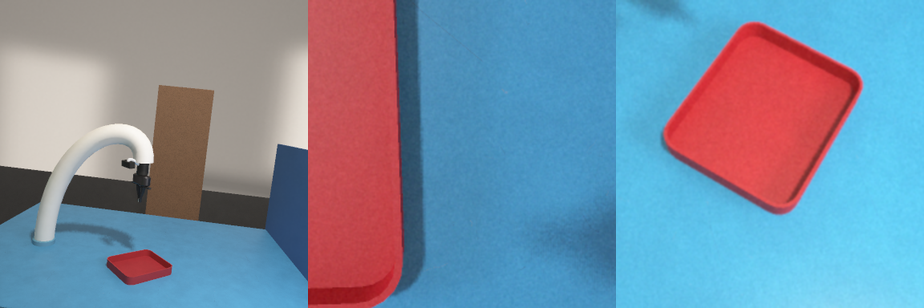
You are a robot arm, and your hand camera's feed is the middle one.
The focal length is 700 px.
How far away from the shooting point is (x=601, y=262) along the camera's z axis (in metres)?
0.374

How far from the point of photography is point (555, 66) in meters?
0.358

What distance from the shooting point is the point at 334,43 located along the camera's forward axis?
0.348 m

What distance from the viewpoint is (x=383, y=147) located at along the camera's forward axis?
35.7 cm

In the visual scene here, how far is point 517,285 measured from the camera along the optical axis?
374 millimetres
